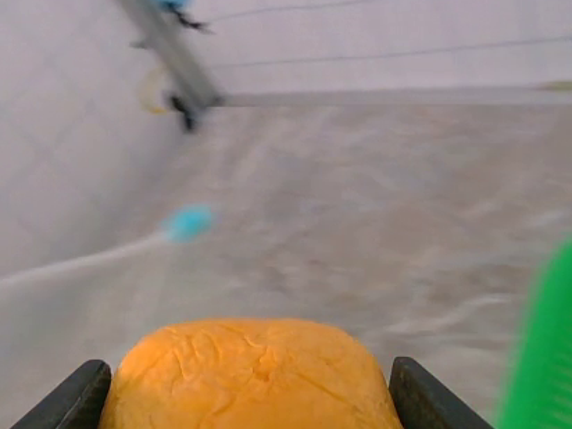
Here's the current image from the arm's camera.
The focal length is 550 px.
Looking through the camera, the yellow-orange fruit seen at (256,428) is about 0.077 metres away.
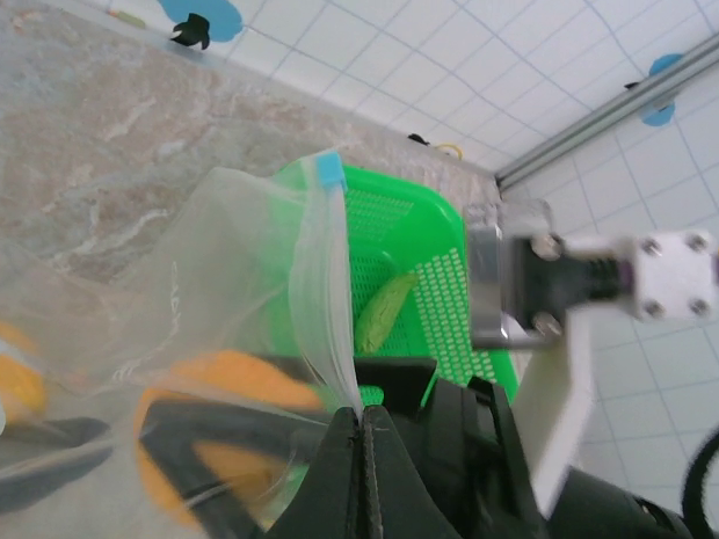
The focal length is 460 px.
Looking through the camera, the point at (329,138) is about 0.598 metres away.
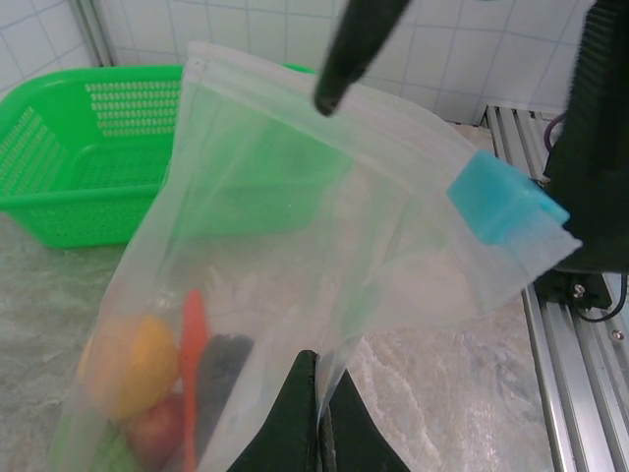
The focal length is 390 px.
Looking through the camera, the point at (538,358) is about 0.343 metres away.
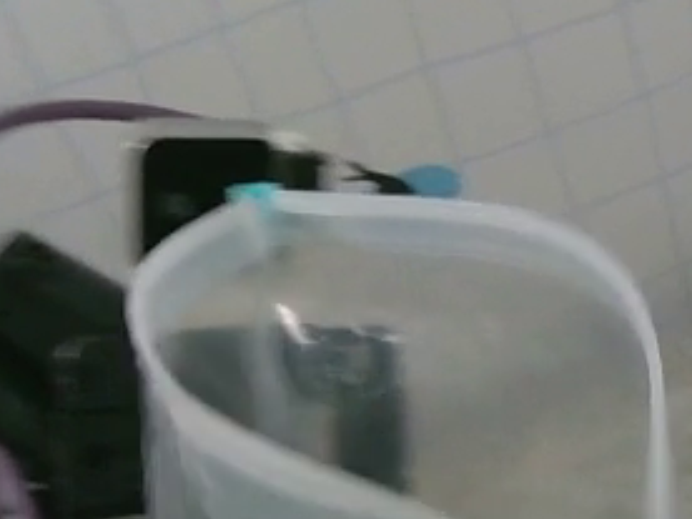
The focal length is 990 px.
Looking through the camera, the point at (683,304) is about 0.914 metres away.
